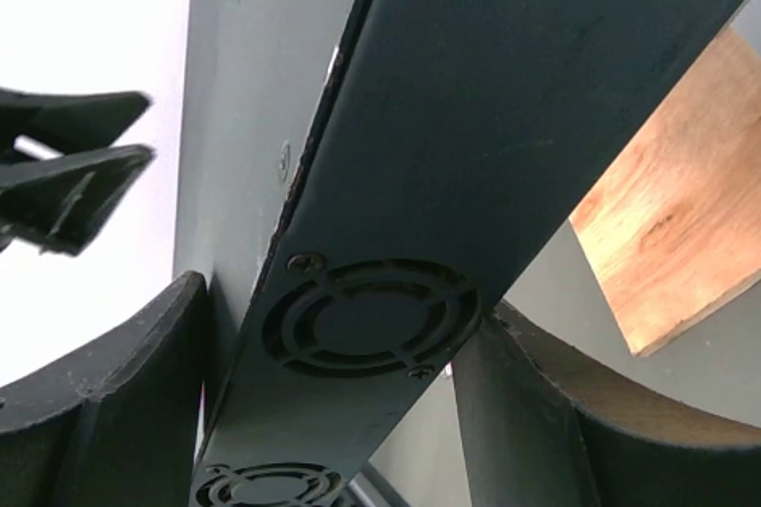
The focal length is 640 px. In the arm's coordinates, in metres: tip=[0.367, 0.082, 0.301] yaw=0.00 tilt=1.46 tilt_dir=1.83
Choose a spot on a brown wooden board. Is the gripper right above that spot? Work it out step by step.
Brown wooden board: at (737, 175)
Spot straight below the gripper: (336, 281)
Offset right in the picture ≈ -0.067 m, ignoring height (the point only appears right of the landing spot because of the viewpoint)
Offset up in the picture ≈ 0.112 m
Picture right, in the arm's axes = (cos(yaw), sin(yaw)) = (cos(0.00), sin(0.00)) = (1.000, 0.000)
Picture up, in the arm's axes = (-sin(yaw), cos(yaw)) = (0.000, 1.000)
Move = offset right × picture right + offset up × picture up = -0.067 × (1.000, 0.000) + 0.112 × (0.000, 1.000) = (-0.067, 0.112) m
Target = tip + move = (0.367, 0.082) + (-0.067, 0.112) = (0.300, 0.194) m
Distance to move = √((-0.067)² + 0.112²) = 0.131 m
Lined up (within 0.02 m)? 0.131 ≥ 0.02, so no
